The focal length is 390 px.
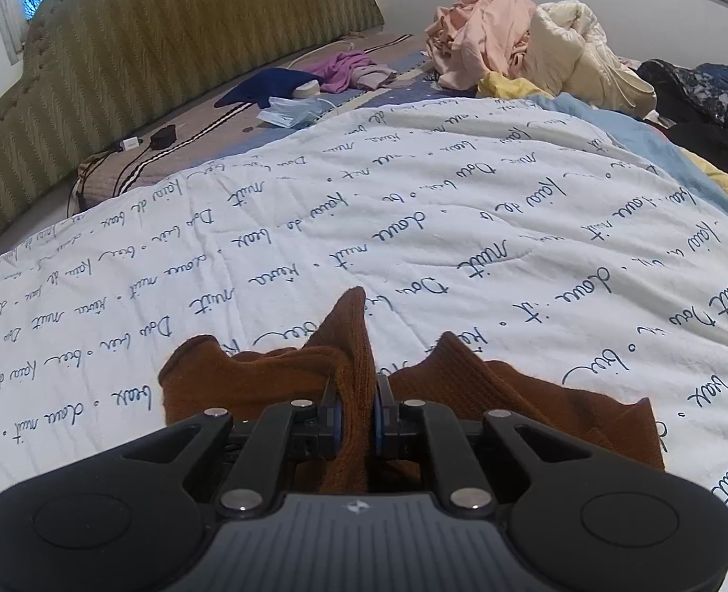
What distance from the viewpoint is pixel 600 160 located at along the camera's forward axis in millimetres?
356

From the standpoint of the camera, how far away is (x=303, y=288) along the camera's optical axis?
32.3 centimetres

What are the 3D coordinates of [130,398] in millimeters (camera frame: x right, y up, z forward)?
(-180, -81, 258)

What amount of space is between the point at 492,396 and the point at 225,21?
142.8 centimetres

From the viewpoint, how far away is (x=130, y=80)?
873 millimetres

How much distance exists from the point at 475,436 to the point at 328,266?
0.265 m

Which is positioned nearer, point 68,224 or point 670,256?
point 670,256

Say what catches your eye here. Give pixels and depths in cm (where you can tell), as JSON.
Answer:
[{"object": "padded olive headboard", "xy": [152, 47], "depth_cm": 88.3}, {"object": "white quilt", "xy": [414, 235], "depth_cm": 33.7}, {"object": "brown knitted garment", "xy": [518, 403]}, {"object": "face mask", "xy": [288, 112], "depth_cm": 76.2}]

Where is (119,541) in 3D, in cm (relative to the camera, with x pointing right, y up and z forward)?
(-3.8, -3.9, 4.4)

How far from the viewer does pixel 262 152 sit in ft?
1.615

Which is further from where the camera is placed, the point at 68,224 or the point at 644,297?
the point at 68,224

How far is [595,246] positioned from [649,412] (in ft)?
0.545

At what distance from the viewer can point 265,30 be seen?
1.211 metres

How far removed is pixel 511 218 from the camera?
1.130 feet

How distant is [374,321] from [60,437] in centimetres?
27.7

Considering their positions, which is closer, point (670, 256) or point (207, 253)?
point (670, 256)

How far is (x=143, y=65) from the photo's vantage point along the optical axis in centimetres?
88.7

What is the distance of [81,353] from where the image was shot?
294 millimetres
